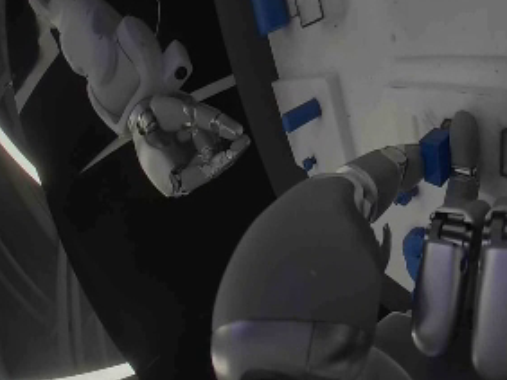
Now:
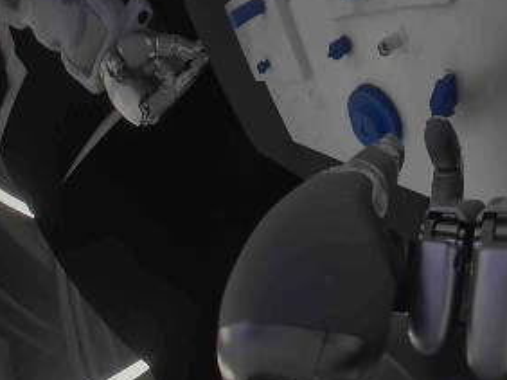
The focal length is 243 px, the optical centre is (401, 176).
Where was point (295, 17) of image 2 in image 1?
[355, 136]
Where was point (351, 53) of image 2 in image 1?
[418, 200]
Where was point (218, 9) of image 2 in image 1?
[262, 76]
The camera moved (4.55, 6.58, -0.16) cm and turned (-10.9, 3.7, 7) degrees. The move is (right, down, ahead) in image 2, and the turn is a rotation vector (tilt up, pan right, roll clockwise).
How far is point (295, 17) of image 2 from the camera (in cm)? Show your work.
In image 1: (355, 136)
Lens distortion: too large to triangulate
Depth by eye ≈ 22.0 cm
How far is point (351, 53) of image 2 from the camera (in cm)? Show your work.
In image 1: (418, 200)
Lens distortion: too large to triangulate
Depth by eye ≈ 20.7 cm
